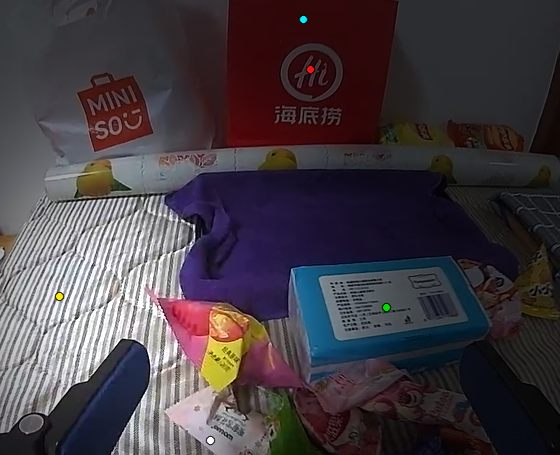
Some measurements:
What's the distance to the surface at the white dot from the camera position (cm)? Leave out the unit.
22

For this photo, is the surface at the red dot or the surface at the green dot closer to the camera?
surface at the green dot

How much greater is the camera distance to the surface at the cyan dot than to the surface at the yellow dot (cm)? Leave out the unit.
9

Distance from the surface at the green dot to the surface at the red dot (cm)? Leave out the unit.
34

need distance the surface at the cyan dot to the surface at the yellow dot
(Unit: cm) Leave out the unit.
44

